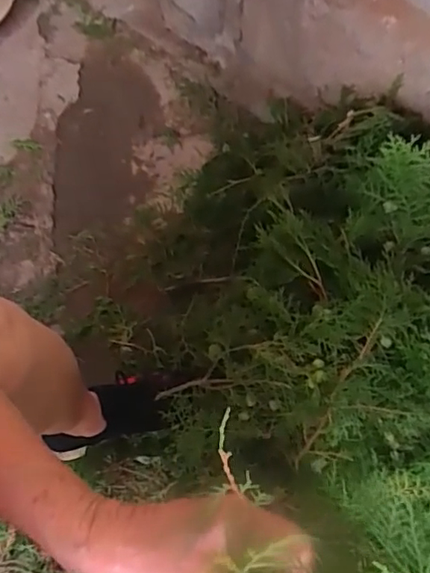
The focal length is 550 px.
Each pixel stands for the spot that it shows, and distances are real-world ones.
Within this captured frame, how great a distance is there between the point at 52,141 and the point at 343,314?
0.647 metres

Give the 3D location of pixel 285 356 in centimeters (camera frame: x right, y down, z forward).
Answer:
(7.8, 7.9, 61.1)

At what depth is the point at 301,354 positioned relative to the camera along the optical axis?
2.027ft

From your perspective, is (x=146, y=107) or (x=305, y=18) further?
(x=146, y=107)

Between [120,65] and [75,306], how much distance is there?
519 millimetres

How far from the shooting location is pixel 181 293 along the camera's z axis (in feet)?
2.808

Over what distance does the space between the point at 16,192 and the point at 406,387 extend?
0.725 meters

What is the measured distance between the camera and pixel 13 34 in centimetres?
114.6

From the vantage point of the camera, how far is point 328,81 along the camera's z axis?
876 mm

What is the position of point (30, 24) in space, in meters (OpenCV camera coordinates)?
(-0.363, -0.511, 1.143)

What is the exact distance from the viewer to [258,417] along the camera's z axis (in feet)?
2.120

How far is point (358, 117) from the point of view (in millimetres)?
758

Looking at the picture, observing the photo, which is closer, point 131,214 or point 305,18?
point 305,18

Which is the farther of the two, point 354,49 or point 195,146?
point 195,146

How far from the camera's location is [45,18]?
1.146m

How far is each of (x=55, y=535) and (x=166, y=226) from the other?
0.694m

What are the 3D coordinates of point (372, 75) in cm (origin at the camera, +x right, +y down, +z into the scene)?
(21.9, -29.1, 81.1)

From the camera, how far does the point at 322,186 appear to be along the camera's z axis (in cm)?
74.8

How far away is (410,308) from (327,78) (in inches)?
16.74

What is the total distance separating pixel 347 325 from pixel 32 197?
0.605 meters

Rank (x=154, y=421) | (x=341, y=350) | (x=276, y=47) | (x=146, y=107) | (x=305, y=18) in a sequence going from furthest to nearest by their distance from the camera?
1. (x=146, y=107)
2. (x=276, y=47)
3. (x=305, y=18)
4. (x=154, y=421)
5. (x=341, y=350)

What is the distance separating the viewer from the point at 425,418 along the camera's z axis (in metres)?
0.605

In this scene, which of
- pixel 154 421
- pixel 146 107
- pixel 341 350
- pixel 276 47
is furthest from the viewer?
pixel 146 107
